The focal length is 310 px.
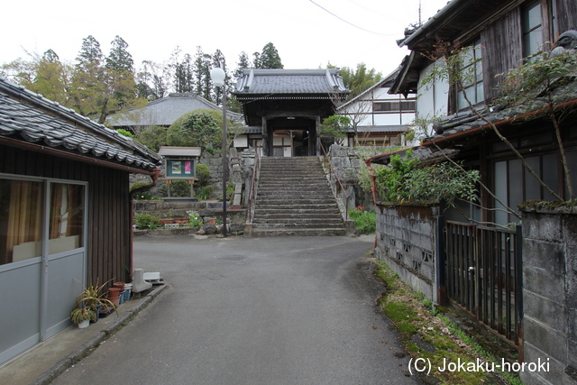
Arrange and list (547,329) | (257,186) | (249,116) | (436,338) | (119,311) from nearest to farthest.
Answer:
1. (547,329)
2. (436,338)
3. (119,311)
4. (257,186)
5. (249,116)

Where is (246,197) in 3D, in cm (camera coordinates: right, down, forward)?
(-192, 21, 1432)

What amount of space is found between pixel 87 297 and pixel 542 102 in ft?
20.1

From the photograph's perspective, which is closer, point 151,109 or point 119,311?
point 119,311

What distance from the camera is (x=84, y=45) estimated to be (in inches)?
1469

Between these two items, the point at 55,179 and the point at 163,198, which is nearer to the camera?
the point at 55,179

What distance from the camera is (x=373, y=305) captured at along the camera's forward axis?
16.6ft

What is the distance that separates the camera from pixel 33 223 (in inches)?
151

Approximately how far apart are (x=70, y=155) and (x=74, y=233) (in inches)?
58.9

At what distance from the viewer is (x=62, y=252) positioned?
13.8 feet

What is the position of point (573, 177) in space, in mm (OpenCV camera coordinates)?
(4113, -221, 4504)

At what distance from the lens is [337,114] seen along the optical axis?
20.8 metres

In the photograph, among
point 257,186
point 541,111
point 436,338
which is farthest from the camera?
point 257,186

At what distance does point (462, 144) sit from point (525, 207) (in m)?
3.73

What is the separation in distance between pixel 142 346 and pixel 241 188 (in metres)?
11.3

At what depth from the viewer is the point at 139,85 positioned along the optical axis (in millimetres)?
40000

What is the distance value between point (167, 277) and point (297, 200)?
775 cm

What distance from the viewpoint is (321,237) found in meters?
11.6

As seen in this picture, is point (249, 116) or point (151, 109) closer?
point (249, 116)

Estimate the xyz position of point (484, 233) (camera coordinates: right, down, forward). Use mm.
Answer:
(2230, 461, 3553)

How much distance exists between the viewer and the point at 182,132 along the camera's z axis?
773 inches

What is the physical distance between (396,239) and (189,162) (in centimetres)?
1206

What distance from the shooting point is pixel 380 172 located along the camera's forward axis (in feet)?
24.2
